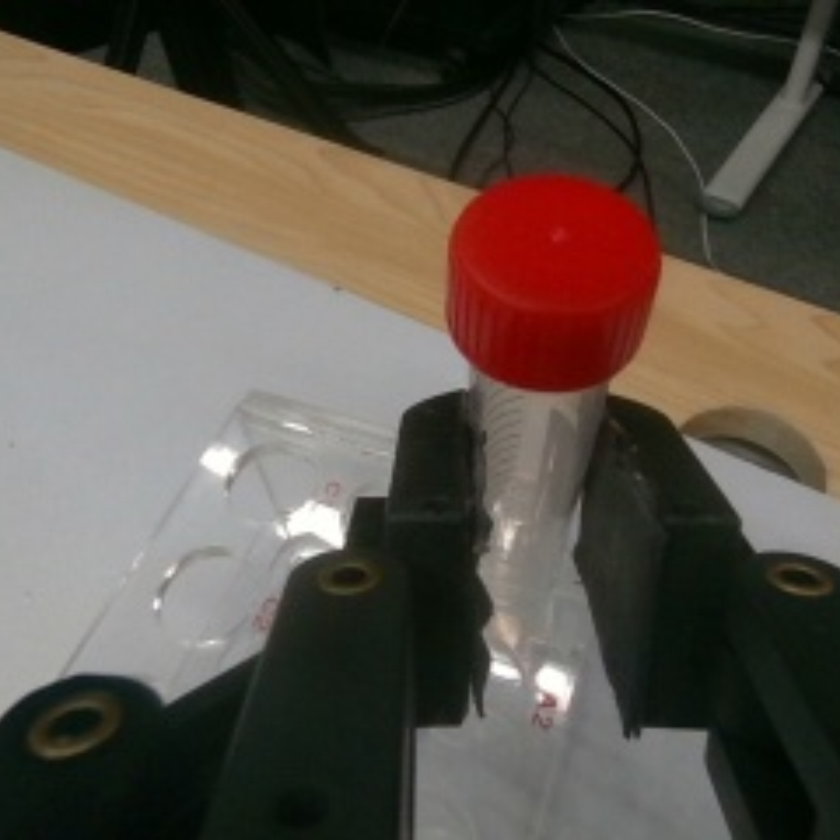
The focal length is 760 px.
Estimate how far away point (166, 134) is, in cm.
38.1
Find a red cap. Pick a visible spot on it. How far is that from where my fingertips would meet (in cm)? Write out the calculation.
Where the fingertips would meet: pixel (513, 478), depth ≈ 11.2 cm
Red cap: pixel (554, 250), depth ≈ 6.2 cm
Ahead = object depth - fingertip depth = 6.2 - 11.2 = -5.0 cm
Right of the fingertips ≈ -0.1 cm
Down from the fingertips ≈ -2.2 cm
Straight-line distance = √(ahead² + right² + down²) = √((-5.0)² + (-0.1)² + (-2.2)²) = 5.5 cm
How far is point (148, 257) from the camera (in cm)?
29.2
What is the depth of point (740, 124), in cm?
142.5
